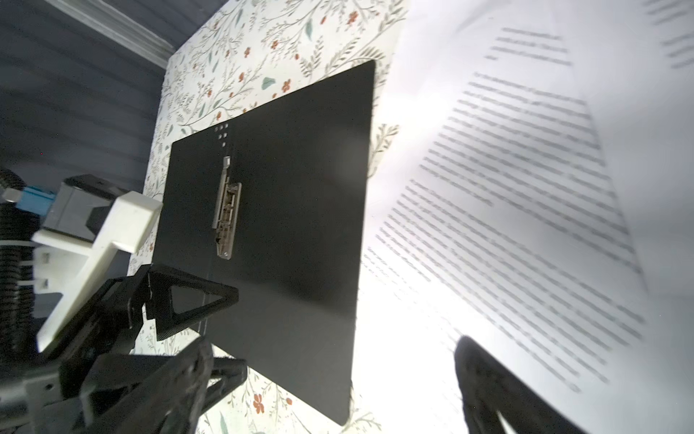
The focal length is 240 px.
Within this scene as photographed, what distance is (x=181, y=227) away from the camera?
0.43 m

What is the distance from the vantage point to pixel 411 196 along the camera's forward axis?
195mm

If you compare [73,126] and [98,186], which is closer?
[98,186]

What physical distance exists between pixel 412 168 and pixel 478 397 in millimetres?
148

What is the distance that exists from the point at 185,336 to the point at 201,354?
0.36 meters

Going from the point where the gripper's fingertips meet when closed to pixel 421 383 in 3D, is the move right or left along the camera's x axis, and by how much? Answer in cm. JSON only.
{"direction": "right", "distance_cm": 6.1}

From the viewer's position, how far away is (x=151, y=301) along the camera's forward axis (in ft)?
0.72

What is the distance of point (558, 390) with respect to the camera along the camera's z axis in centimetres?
12.9

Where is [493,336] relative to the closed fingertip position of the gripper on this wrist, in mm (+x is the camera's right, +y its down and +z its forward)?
(99, 21, 55)

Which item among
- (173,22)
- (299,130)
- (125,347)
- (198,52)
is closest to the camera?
(125,347)

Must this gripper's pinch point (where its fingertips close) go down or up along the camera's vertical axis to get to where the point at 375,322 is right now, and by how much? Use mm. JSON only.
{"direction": "down", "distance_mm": 33}

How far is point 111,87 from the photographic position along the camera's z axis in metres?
0.60

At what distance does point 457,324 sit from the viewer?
6.36 inches

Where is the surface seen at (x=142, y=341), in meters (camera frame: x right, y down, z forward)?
(-0.363, 0.231, 0.459)

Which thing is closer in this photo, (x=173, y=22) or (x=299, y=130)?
(x=299, y=130)

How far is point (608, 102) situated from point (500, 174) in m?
0.06

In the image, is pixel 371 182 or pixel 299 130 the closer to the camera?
pixel 371 182

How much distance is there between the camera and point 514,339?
143 mm

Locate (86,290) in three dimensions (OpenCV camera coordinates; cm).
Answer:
(-15.0, 4.5, 14.7)

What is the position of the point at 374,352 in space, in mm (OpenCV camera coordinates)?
(31, 104, 192)

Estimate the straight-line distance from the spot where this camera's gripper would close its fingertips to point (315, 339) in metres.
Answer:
0.15

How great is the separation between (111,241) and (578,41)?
304mm

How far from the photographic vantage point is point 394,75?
8.73 inches

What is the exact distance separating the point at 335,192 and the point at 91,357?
0.670 feet

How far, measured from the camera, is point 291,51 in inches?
12.71

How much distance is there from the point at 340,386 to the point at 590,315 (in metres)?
0.17

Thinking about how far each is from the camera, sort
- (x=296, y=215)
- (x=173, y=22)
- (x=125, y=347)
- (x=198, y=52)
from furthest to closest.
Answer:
1. (x=173, y=22)
2. (x=198, y=52)
3. (x=296, y=215)
4. (x=125, y=347)
